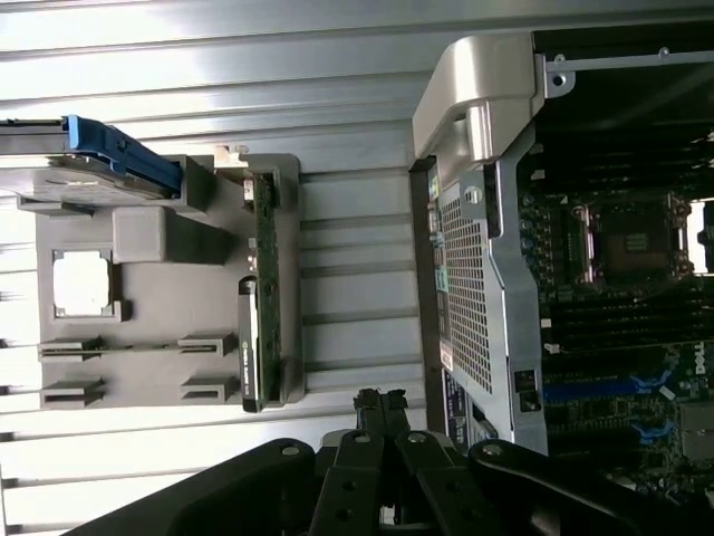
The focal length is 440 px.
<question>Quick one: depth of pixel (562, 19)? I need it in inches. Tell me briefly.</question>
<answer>The estimated depth of pixel (562, 19) from the camera is 14.4in.</answer>
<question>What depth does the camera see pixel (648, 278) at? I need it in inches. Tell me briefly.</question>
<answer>The range from the camera to pixel (648, 278) is 14.0in.</answer>
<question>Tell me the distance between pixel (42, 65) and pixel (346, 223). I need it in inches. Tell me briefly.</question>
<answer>The distance from pixel (42, 65) to pixel (346, 223) is 11.3in.</answer>
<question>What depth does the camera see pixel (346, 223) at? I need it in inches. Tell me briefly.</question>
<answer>The estimated depth of pixel (346, 223) from the camera is 14.6in.</answer>
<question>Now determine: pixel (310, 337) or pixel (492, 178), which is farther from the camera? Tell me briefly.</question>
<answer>Of pixel (310, 337) and pixel (492, 178), the one farther from the camera is pixel (310, 337).</answer>
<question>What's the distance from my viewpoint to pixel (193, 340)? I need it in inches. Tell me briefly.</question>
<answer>Pixel (193, 340) appears at a camera distance of 13.5in.</answer>
